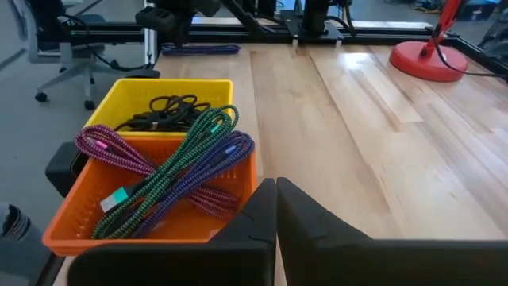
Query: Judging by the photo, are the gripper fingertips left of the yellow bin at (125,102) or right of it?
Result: right
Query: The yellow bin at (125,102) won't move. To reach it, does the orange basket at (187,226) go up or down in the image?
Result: up
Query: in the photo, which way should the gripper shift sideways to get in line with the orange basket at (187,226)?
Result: left
